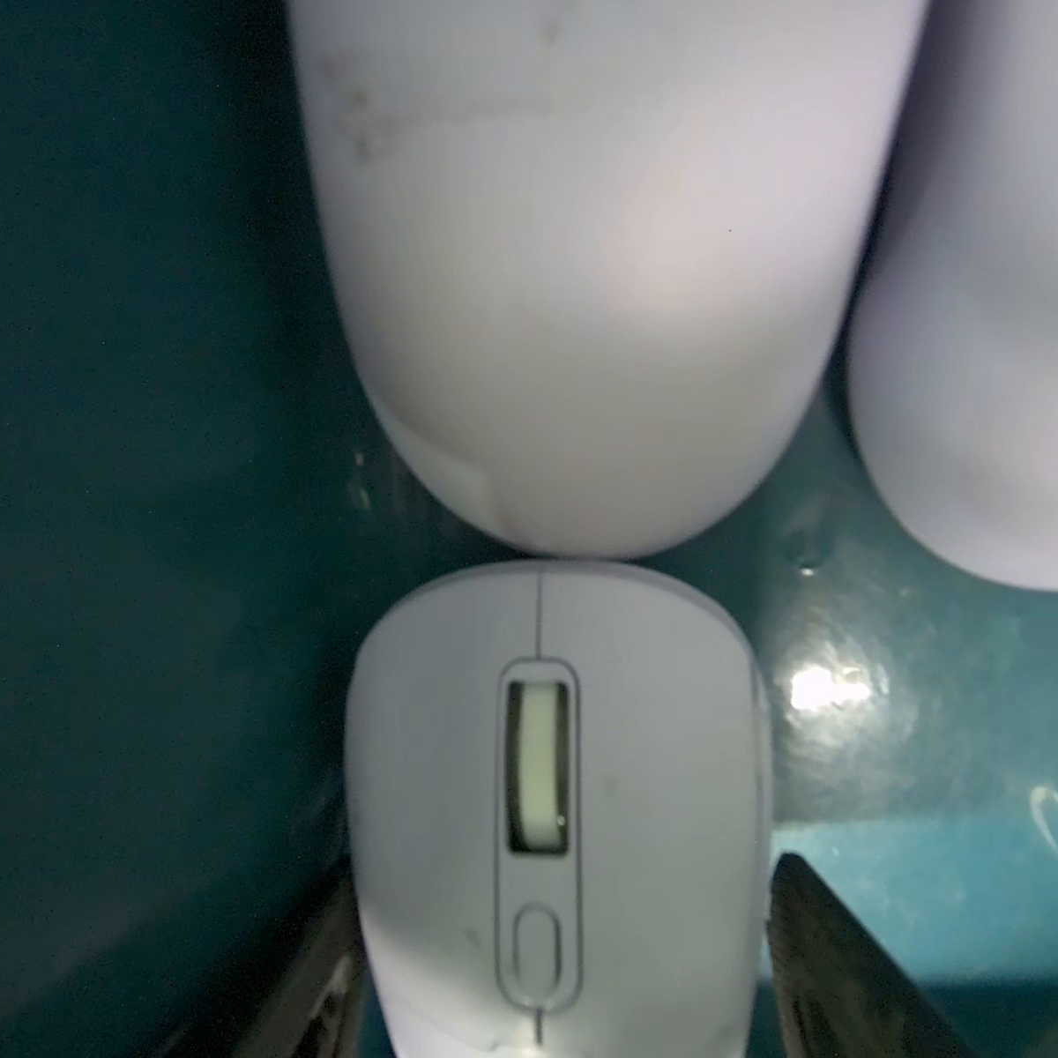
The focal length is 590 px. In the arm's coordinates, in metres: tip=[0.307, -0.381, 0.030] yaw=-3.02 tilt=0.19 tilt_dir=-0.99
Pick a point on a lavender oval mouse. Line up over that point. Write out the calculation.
Lavender oval mouse: at (555, 779)
Spot straight below the gripper: (567, 875)
Error right in the picture ≈ -0.001 m
Error up in the picture ≈ 0.026 m
Picture right, in the arm's axes = (cos(yaw), sin(yaw)) = (cos(-3.02), sin(-3.02)) = (-0.993, -0.121)
Picture up, in the arm's axes = (-sin(yaw), cos(yaw)) = (0.121, -0.993)
Move = error right · picture right + error up · picture up = -0.001 · (-0.993, -0.121) + 0.026 · (0.121, -0.993) = (0.004, -0.026) m
Target = tip + move = (0.307, -0.381) + (0.004, -0.026) = (0.311, -0.407) m
Distance to move = √(0.004² + (-0.026)²) = 0.026 m
Lined up before moving (within 0.02 m)? 0.026 ≥ 0.02, so no
